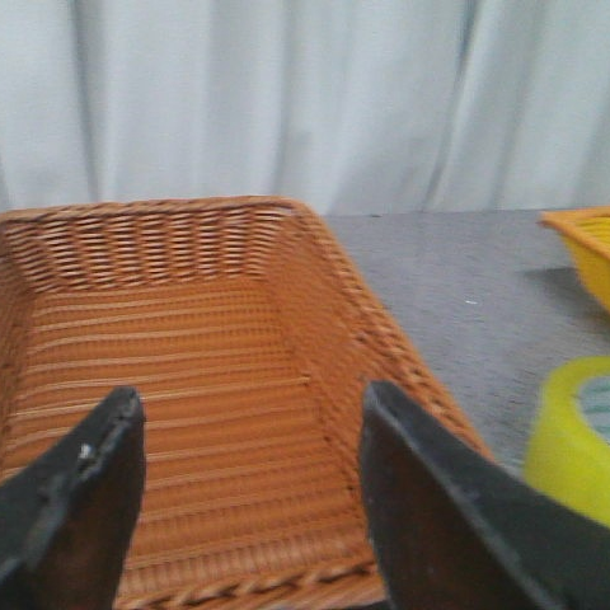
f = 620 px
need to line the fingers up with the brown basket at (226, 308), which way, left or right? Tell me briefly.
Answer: Relative to the gripper, the brown basket at (226, 308) is on the left.
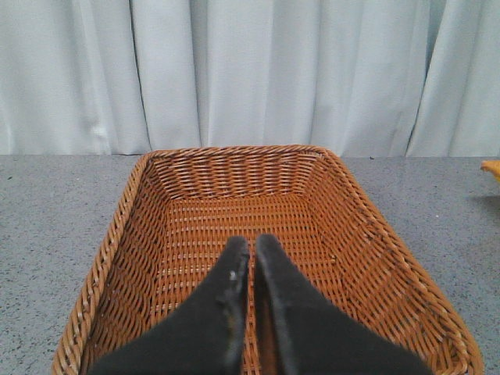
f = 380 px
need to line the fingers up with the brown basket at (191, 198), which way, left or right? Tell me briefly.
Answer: Relative to the gripper, the brown basket at (191, 198) is on the left.
